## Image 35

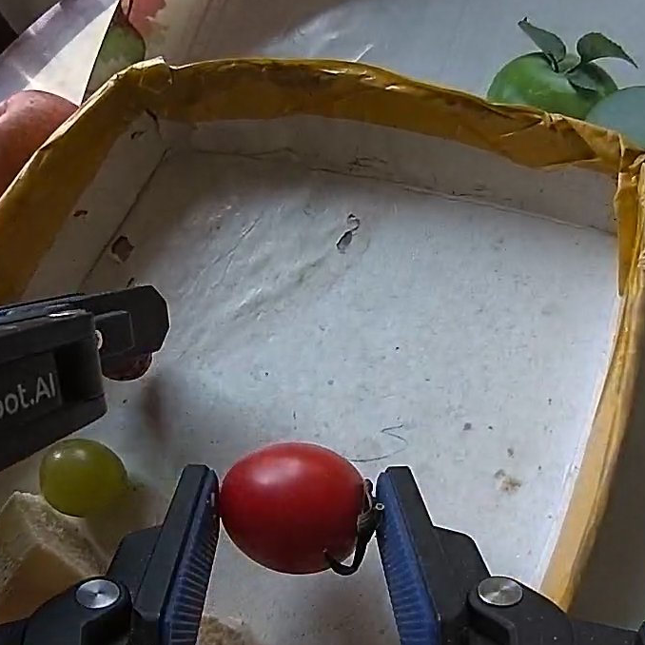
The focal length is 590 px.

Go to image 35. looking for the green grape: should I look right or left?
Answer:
left
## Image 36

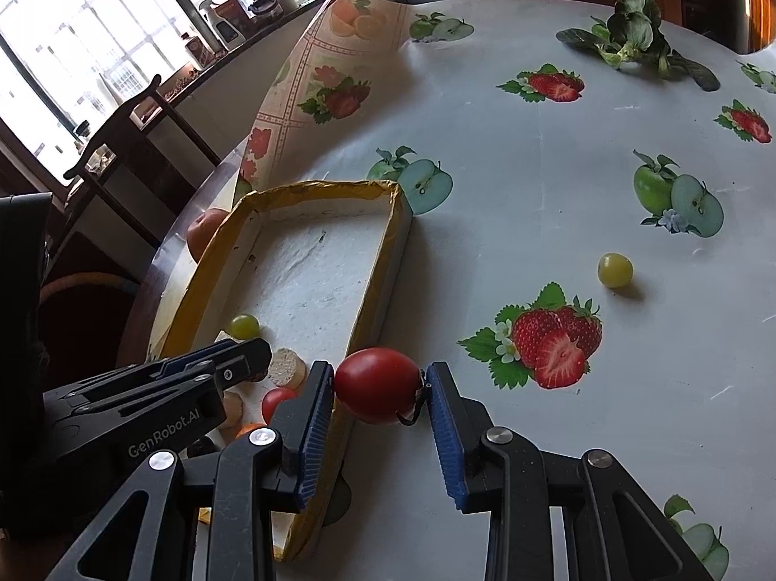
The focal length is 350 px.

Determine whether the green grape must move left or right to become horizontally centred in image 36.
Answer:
left
